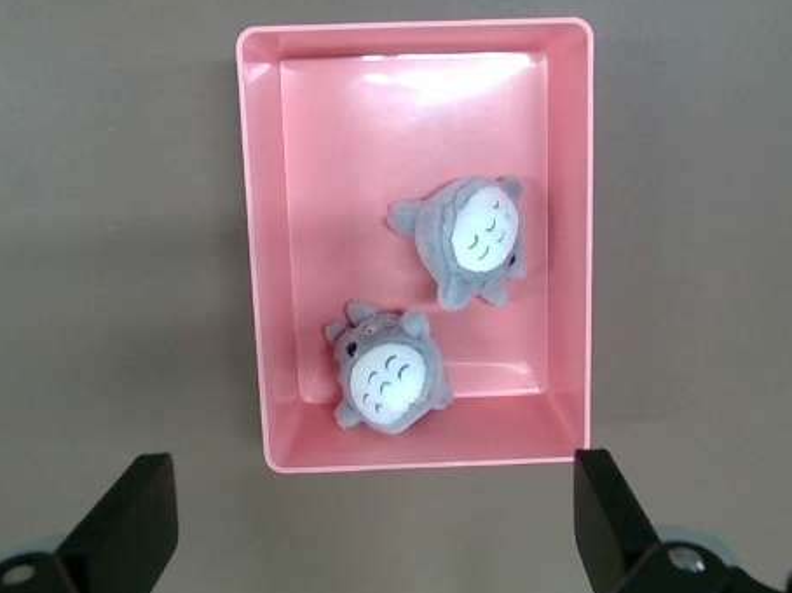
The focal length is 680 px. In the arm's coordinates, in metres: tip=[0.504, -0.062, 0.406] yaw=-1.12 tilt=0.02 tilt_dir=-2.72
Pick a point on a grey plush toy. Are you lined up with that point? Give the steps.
Grey plush toy: pixel (386, 353)
Going straight down, the gripper lands at: (401, 225)
Error right in the image ≈ -0.013 m
Error up in the image ≈ -0.093 m
Image right, in the arm's axes = (cos(yaw), sin(yaw)) = (cos(-1.12), sin(-1.12)) = (0.436, -0.900)
Image up, in the arm's axes = (-sin(yaw), cos(yaw)) = (0.900, 0.436)
Move = error right × image right + error up × image up = -0.013 × (0.436, -0.900) + (-0.093) × (0.900, 0.436) = (-0.089, -0.029) m
Target = tip + move = (0.504, -0.062) + (-0.089, -0.029) = (0.415, -0.091) m
Length of the move = √((-0.089)² + (-0.029)²) = 0.094 m
Lined up (within 0.02 m)? 0.094 ≥ 0.02, so no
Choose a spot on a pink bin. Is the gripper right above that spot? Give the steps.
Pink bin: pixel (363, 117)
Going straight down, the gripper lands at: (401, 225)
Error right in the image ≈ -0.030 m
Error up in the image ≈ 0.087 m
Image right, in the arm's axes = (cos(yaw), sin(yaw)) = (cos(-1.12), sin(-1.12)) = (0.436, -0.900)
Image up, in the arm's axes = (-sin(yaw), cos(yaw)) = (0.900, 0.436)
Move = error right × image right + error up × image up = -0.030 × (0.436, -0.900) + 0.087 × (0.900, 0.436) = (0.065, 0.065) m
Target = tip + move = (0.504, -0.062) + (0.065, 0.065) = (0.569, 0.003) m
Length of the move = √(0.065² + 0.065²) = 0.092 m
Lined up (within 0.02 m)? 0.092 ≥ 0.02, so no
